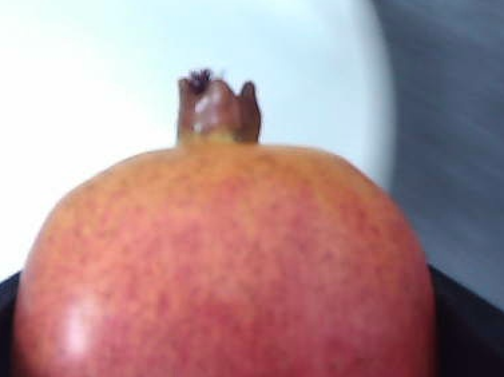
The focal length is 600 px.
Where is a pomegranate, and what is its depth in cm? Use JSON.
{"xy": [225, 308], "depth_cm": 8.0}
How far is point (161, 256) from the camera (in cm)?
8.3
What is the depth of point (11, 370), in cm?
9.1
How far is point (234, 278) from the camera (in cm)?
8.1
